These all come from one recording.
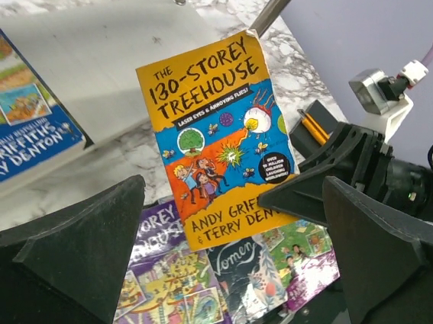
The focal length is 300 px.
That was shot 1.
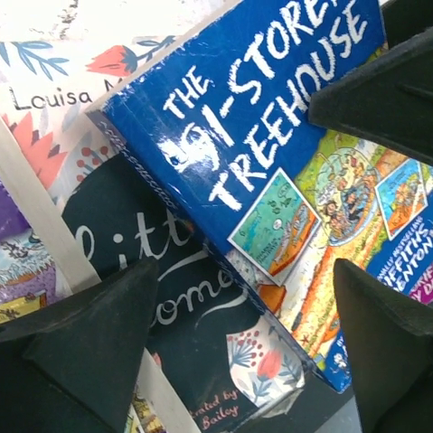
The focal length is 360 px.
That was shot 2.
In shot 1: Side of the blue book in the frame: left.
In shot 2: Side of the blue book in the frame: right.
